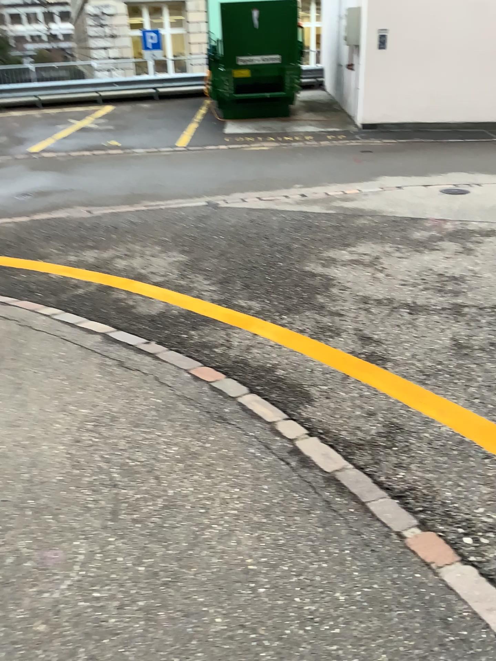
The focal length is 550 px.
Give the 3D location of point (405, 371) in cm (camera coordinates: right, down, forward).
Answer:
(74, 23, 255)

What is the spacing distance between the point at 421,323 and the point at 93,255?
2.59 metres

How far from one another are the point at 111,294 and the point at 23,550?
7.06ft

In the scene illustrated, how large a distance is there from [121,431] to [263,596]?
36.6 inches

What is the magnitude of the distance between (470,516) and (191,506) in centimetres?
88

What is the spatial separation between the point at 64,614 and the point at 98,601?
9 cm

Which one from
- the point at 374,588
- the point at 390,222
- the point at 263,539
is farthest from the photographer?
the point at 390,222

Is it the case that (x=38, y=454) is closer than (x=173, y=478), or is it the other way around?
(x=173, y=478)

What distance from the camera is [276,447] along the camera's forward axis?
2.03 metres

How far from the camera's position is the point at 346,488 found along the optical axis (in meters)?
1.82

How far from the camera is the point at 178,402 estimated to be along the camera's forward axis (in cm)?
233

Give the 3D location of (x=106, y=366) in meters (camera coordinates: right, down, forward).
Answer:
(-0.68, 0.21, 2.63)

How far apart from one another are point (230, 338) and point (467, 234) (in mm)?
2552

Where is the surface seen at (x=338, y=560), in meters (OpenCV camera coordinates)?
(0.26, 0.67, 1.55)

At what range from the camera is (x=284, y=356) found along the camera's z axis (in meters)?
2.73

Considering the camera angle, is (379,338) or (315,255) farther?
(315,255)

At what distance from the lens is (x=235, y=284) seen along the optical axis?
12.1 ft

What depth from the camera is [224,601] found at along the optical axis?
56.8 inches

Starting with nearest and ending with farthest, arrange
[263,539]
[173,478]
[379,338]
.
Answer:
[263,539] < [173,478] < [379,338]

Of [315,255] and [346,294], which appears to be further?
[315,255]

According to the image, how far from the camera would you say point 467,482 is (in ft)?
6.06

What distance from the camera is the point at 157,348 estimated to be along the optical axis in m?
2.81

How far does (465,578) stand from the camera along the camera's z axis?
1471mm
